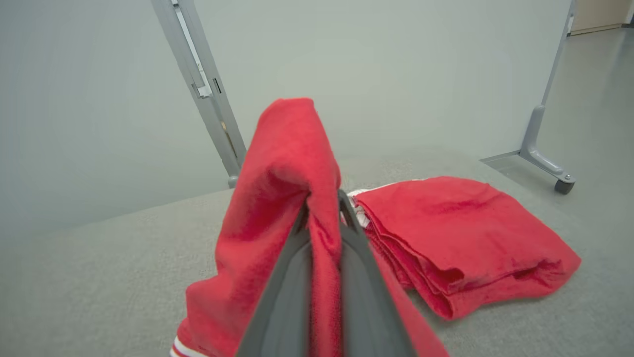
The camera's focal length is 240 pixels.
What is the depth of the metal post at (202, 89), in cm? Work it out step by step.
Real size ~ 8.1 cm
Opposite edges: (191, 94), (222, 81)
Size in the image = sqrt((222 - 191)**2 + (94 - 81)**2) = 34 px
Depth = focal length * real size / size in the image = 240 * 8.1 / 34 = 57.2 cm
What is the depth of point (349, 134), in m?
0.738
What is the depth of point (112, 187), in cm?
67.7
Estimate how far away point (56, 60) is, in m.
0.501
